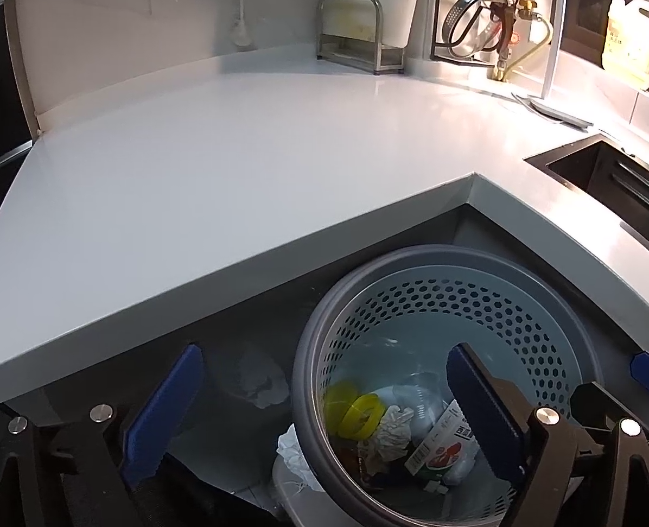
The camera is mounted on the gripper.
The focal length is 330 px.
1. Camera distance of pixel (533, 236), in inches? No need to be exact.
That's 10in.
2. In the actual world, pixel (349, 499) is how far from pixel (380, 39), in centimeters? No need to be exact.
My estimate is 68cm.
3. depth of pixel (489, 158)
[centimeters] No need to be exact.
About 32cm.
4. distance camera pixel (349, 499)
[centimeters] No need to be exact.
16cm, roughly.
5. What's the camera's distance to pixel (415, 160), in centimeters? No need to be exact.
Approximately 30cm.
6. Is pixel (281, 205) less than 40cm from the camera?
Yes
